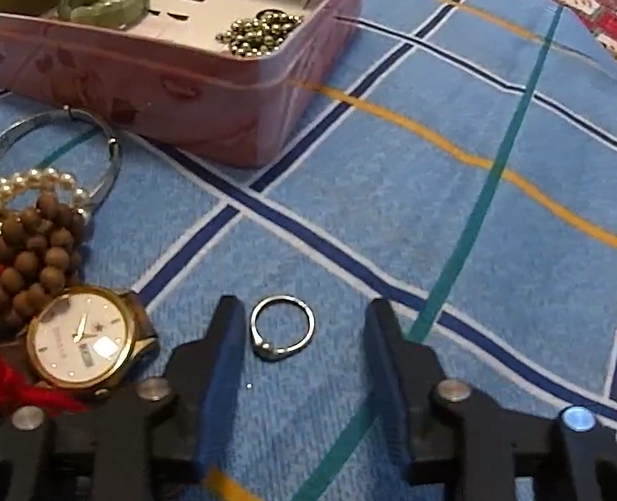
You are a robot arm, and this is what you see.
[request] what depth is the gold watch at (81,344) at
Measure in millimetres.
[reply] 109
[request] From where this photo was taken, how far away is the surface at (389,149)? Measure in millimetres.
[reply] 175
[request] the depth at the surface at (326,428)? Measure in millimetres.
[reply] 110
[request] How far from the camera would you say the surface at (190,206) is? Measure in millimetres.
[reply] 150
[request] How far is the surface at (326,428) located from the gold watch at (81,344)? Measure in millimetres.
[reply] 73
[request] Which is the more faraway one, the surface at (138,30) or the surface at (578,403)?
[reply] surface at (138,30)
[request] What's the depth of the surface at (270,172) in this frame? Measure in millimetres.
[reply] 164
